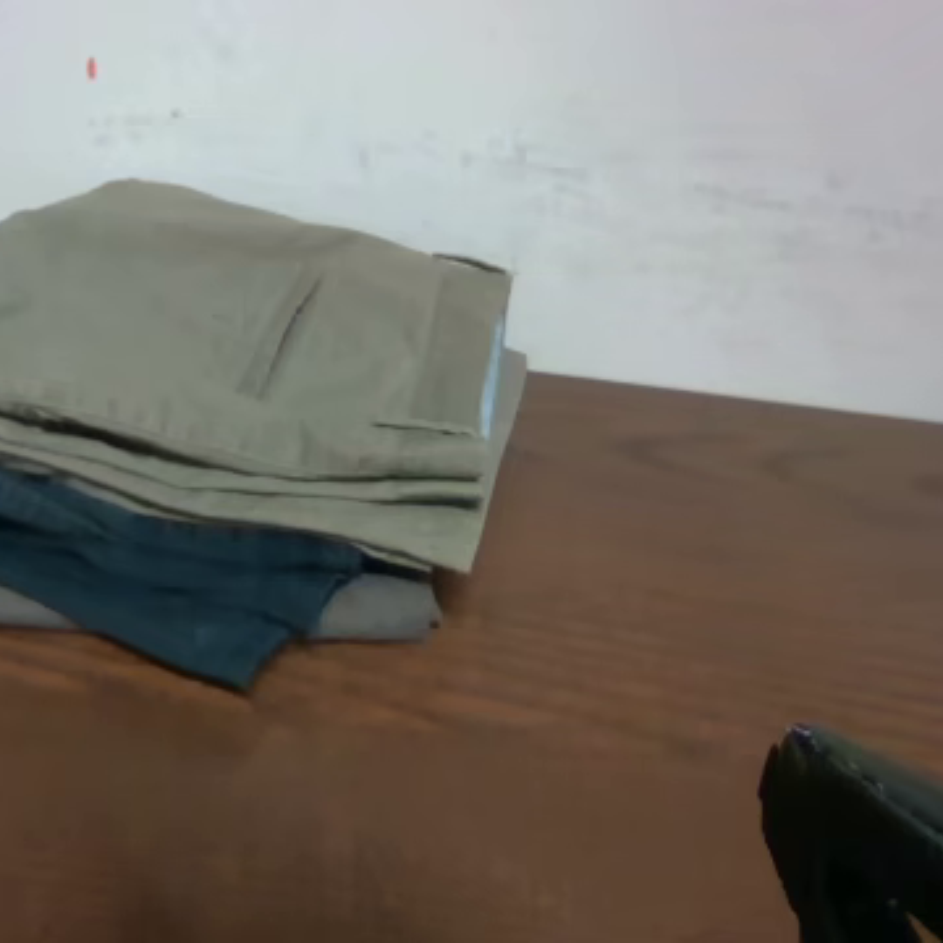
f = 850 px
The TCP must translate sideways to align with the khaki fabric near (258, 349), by 5.3 cm left.
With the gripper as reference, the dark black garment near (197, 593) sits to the left.
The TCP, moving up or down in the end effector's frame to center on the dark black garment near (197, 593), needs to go 11.7 cm down.
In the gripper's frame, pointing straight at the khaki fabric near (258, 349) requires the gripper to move down.
